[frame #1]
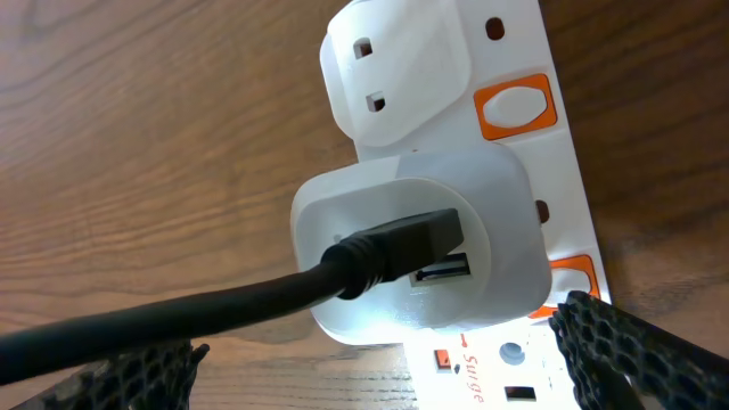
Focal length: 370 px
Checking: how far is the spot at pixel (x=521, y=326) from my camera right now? ~11.0 centimetres
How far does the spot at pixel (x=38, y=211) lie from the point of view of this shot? ~27.5 centimetres
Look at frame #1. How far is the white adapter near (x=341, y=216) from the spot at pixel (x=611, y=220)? ~9.0 centimetres
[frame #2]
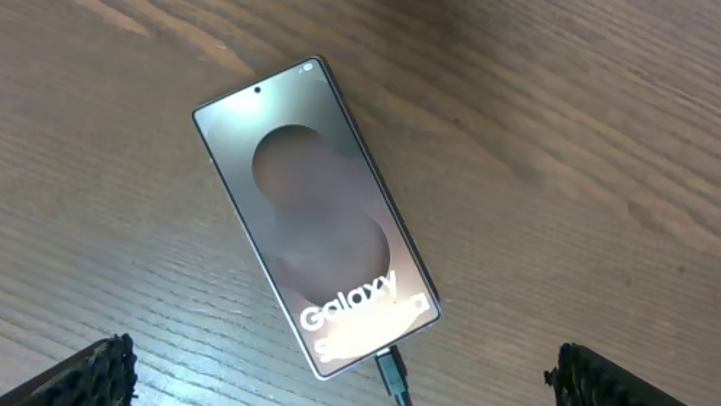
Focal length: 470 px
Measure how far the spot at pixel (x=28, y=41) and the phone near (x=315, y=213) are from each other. ~18.1 centimetres
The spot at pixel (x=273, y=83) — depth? ~25.7 centimetres
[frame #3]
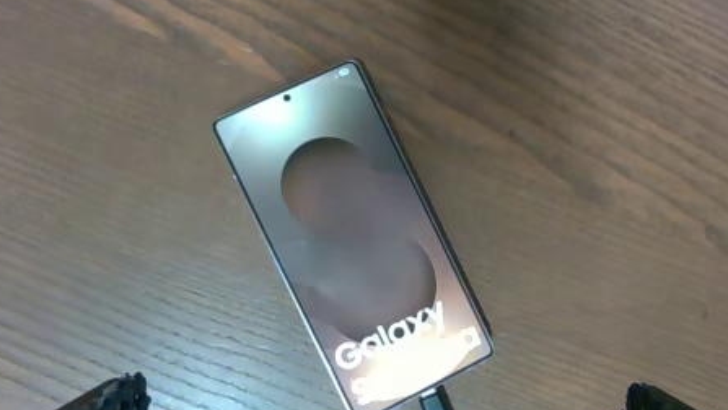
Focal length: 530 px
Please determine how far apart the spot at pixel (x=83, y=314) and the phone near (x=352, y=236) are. ~13.2 centimetres
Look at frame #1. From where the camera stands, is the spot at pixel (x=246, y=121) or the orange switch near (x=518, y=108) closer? the orange switch near (x=518, y=108)
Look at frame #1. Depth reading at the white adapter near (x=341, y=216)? ~9.4 centimetres
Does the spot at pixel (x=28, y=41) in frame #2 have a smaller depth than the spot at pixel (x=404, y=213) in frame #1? no
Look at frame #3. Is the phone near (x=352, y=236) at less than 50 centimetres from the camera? yes
